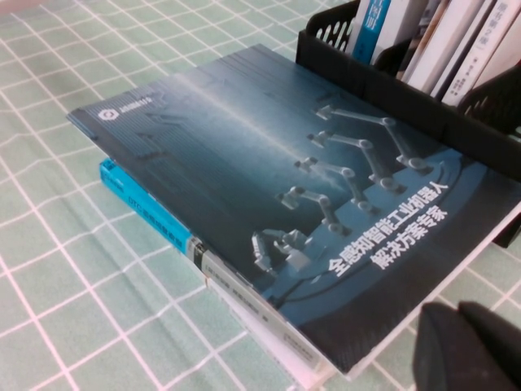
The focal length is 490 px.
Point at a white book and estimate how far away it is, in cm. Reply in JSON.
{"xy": [478, 63], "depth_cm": 42.6}
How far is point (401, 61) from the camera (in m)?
0.52
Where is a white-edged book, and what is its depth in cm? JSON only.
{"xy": [404, 12], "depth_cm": 47.0}
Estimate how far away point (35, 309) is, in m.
0.38
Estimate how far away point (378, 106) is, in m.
0.49
